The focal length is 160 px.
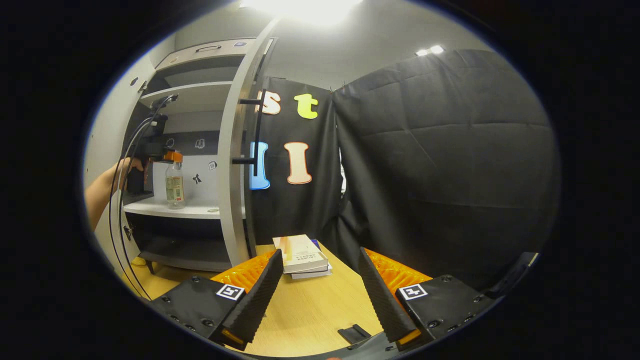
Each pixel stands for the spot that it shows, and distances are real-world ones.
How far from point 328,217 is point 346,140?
0.62 m

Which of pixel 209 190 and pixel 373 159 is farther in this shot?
pixel 373 159

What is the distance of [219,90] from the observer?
39.1 cm

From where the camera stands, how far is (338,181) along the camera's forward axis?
3.615 feet

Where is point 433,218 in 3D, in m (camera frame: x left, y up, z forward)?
(-0.512, -0.181, 0.573)

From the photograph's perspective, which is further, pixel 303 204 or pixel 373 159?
pixel 303 204

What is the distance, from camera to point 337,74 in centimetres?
111.3

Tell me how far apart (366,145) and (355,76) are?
2.754 ft

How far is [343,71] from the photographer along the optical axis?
1077mm

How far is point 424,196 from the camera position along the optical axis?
61.1 centimetres

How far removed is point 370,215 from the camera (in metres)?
0.87

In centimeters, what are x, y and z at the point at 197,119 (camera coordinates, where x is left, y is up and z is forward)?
(58.2, 34.2, 51.5)

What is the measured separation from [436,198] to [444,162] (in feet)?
0.60

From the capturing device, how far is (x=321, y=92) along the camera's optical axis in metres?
1.09

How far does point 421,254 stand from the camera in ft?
1.96

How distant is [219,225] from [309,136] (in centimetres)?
80.9

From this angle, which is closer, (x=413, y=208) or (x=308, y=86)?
(x=413, y=208)

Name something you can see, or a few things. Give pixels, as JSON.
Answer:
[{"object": "dark bar handle", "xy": [256, 133]}, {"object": "wooden table", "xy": [315, 310]}]
